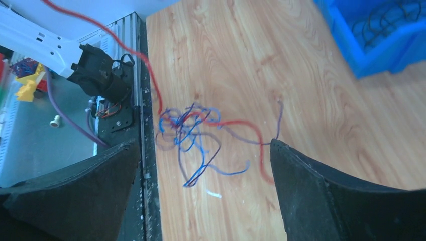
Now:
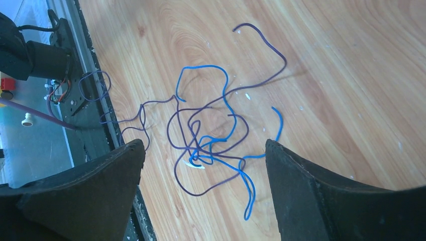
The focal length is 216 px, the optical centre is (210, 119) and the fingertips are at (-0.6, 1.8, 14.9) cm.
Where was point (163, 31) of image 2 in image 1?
[213, 103]
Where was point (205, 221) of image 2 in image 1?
[212, 234]
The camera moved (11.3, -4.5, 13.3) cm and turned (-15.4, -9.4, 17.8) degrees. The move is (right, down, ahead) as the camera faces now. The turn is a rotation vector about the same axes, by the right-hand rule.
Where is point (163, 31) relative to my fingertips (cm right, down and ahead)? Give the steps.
In image 1: (213, 103)
Lens distortion: small
With the camera's turn undone = (213, 103) rotated by (15.4, 9.4, -17.8) degrees = (235, 36)
Shift in x = 235 - 163 = 72 px
Pixels from centre = 235 - 210 = 25 px
Depth = (focal length * move right - pixels from centre * move ahead) / shift = (216 * 11.3 - 25 * 13.3) / 72 = (2440.8 - 332.5) / 72 = 2108.3 / 72 = 29.3 cm
Right of the camera = (x - centre x) * depth / focal length = (163 - 210) * 29.3 / 216 = -6.4 cm
Down from the camera = (y - centre y) * depth / focal length = (31 - 119) * 29.3 / 216 = -11.9 cm
From the fingertips = (right, down, depth) - fingertips = (-6.4, -11.9, 29.3) - (-0.6, 1.8, 14.9) = (-5.8, -13.7, 14.4) cm
Is that point where the fingertips would close? no
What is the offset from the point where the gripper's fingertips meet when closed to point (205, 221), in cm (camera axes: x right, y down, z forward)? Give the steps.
In image 1: (212, 234)
Lens distortion: small
With the camera's turn undone = (212, 234) rotated by (15.4, 9.4, -17.8) degrees = (270, 159)
Shift in x = 270 - 205 = 65 px
Pixels from centre = 270 - 210 = 60 px
Depth = (focal length * move right - pixels from centre * move ahead) / shift = (216 * 11.3 - 60 * 13.3) / 65 = (2440.8 - 798) / 65 = 1642.8 / 65 = 25.3 cm
Right of the camera = (x - centre x) * depth / focal length = (205 - 210) * 25.3 / 216 = -0.6 cm
Down from the camera = (y - centre y) * depth / focal length = (221 - 119) * 25.3 / 216 = 11.9 cm
From the fingertips = (right, down, depth) - fingertips = (-0.6, 11.9, 25.3) - (-0.6, 1.8, 14.9) = (0.0, 10.1, 10.4) cm
Is that point where the fingertips would close? no
